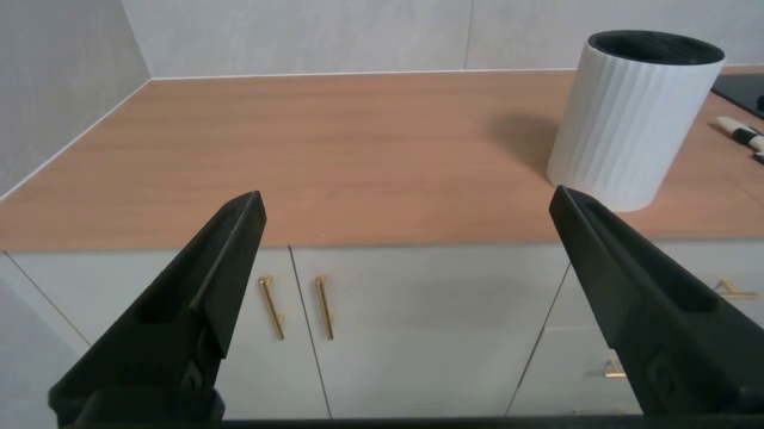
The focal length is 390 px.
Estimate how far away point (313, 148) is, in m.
0.68
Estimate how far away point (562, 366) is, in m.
0.77
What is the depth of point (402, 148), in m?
0.67
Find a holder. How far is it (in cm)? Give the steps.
Location: (632, 113)
Endpoints: (572, 88), (684, 136)
Apparent size = √((684 − 572)² + (136 − 88)²) = 122 px
Actual size ≈ 13.9 cm
Depth = focal length × actual size ÷ apparent size = 390 × 13.9 ÷ 122 = 44.4 cm
